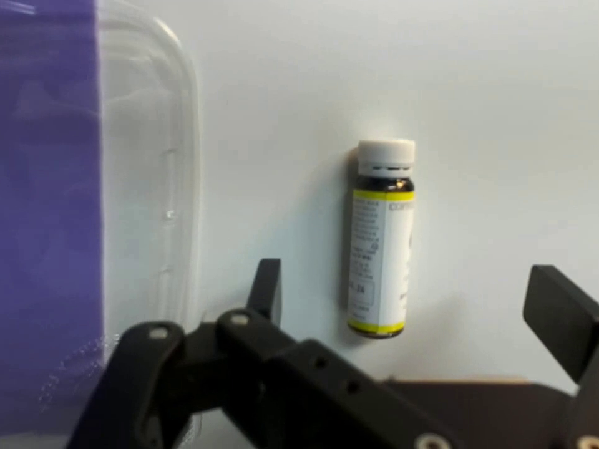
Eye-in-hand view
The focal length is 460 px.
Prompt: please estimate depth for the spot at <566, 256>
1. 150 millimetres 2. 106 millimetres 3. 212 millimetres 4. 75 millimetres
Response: 3.

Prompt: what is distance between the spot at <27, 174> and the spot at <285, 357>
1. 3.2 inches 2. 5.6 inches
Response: 2.

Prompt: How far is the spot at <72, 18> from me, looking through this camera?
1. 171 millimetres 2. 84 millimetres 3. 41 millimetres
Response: 1.

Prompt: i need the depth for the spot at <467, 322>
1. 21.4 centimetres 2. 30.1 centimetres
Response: 1.

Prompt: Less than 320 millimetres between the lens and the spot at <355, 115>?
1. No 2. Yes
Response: 2.

